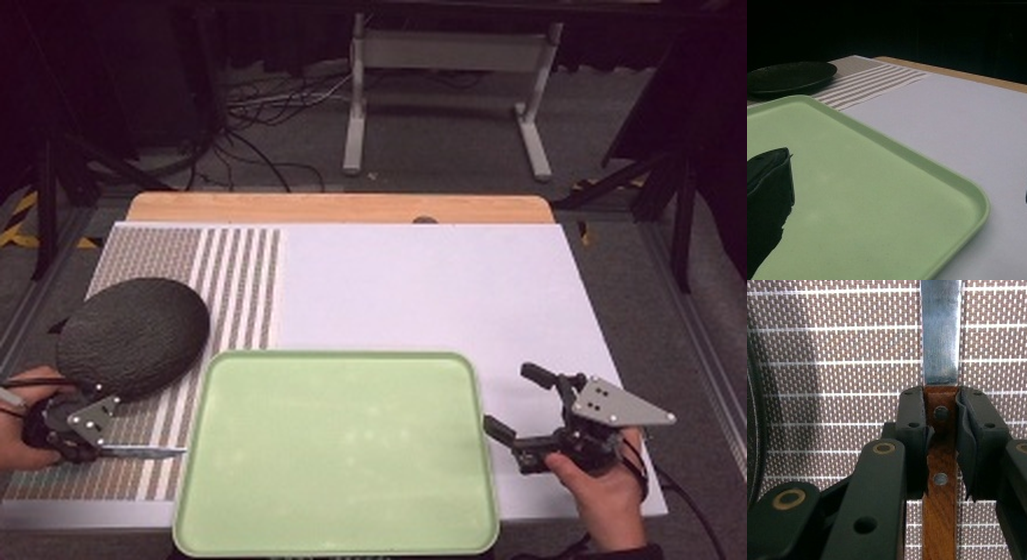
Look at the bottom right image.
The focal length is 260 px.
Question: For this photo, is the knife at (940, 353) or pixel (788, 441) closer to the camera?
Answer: the knife at (940, 353)

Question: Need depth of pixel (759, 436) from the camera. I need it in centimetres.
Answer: 9.8cm

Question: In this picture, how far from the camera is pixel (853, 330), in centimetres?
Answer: 9.9cm

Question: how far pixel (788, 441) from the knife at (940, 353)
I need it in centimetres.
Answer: 7.6cm

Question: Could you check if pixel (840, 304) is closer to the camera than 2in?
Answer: no

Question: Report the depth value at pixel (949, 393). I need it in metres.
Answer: 0.089m

